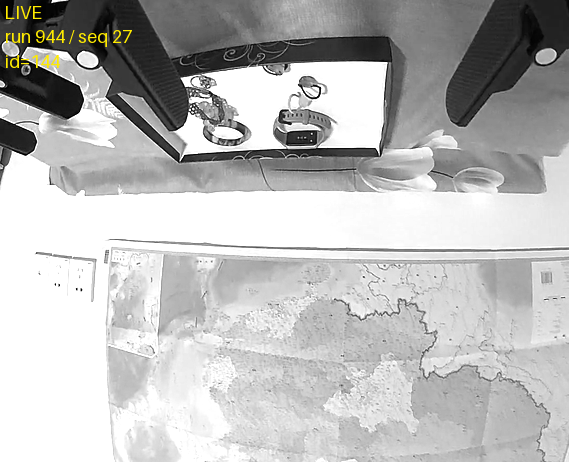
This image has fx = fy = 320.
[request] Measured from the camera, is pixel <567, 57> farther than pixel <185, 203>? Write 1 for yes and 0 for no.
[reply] 0
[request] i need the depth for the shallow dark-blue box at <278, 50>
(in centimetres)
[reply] 24.8 centimeters.
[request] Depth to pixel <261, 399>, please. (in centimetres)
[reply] 45.6 centimeters.
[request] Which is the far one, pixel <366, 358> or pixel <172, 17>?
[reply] Pixel <366, 358>.
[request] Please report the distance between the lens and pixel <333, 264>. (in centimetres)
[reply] 48.2 centimeters.
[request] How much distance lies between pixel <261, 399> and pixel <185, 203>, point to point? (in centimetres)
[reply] 35.7 centimeters.
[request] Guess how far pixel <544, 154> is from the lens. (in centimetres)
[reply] 35.5 centimeters.
